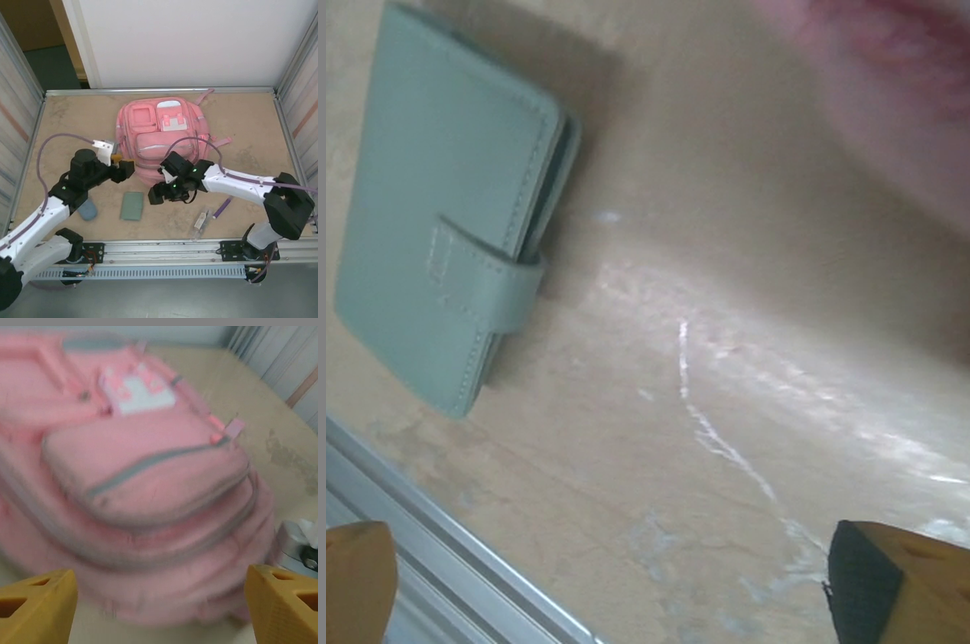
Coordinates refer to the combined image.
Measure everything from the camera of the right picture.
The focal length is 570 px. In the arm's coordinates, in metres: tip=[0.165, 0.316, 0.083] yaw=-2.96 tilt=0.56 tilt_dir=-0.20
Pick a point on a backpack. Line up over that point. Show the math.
Backpack: at (931, 101)
Spot straight below the gripper: (747, 409)
Offset right in the image ≈ 0.035 m
Offset up in the image ≈ 0.074 m
Image right, in the arm's axes = (cos(yaw), sin(yaw)) = (cos(-2.96), sin(-2.96)) = (-0.984, -0.181)
Image up, in the arm's axes = (-sin(yaw), cos(yaw)) = (0.181, -0.984)
Move = offset right * image right + offset up * image up = 0.035 * (-0.984, -0.181) + 0.074 * (0.181, -0.984) = (-0.021, -0.079) m
Goal = tip + move = (0.165, 0.316) + (-0.021, -0.079) = (0.144, 0.237) m
Distance to move = sqrt((-0.021)^2 + (-0.079)^2) = 0.082 m
Lined up before the move (within 0.02 m)? 0.082 >= 0.02, so no
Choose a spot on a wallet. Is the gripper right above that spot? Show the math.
Wallet: at (448, 282)
Spot straight below the gripper: (747, 409)
Offset right in the image ≈ -0.084 m
Offset up in the image ≈ 0.031 m
Image right, in the arm's axes = (cos(yaw), sin(yaw)) = (cos(-2.96), sin(-2.96)) = (-0.984, -0.181)
Image up, in the arm's axes = (-sin(yaw), cos(yaw)) = (0.181, -0.984)
Move = offset right * image right + offset up * image up = -0.084 * (-0.984, -0.181) + 0.031 * (0.181, -0.984) = (0.088, -0.015) m
Goal = tip + move = (0.165, 0.316) + (0.088, -0.015) = (0.253, 0.301) m
Distance to move = sqrt(0.088^2 + (-0.015)^2) = 0.089 m
Lined up (within 0.02 m)? 0.089 >= 0.02, so no
